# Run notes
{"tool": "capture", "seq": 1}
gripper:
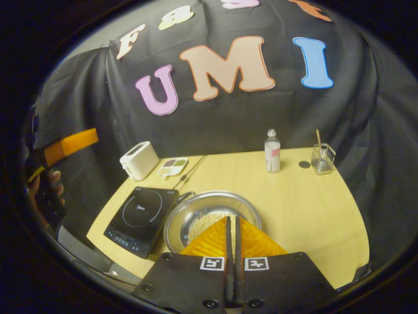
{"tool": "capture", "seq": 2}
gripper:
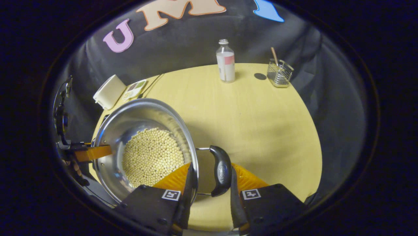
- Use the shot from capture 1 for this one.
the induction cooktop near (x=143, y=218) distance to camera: 40.9 centimetres
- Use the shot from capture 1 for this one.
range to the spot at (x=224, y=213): 40.6 centimetres
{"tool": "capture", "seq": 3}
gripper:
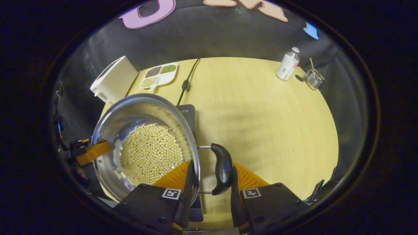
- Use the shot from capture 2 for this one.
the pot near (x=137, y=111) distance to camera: 18.1 centimetres
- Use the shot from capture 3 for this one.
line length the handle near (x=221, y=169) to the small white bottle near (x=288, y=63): 43.5 centimetres
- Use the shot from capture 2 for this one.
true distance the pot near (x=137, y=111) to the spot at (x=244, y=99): 31.2 centimetres
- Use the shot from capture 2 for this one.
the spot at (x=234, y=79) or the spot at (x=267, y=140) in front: The spot at (x=267, y=140)
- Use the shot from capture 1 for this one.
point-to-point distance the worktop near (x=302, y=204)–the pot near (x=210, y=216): 30.2 centimetres
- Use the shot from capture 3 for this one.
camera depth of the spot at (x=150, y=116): 19.8 centimetres
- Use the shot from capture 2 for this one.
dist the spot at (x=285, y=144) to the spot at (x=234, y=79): 32.8 centimetres
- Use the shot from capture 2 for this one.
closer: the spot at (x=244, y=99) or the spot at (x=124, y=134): The spot at (x=124, y=134)
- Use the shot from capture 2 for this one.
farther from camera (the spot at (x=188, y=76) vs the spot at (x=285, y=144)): The spot at (x=188, y=76)
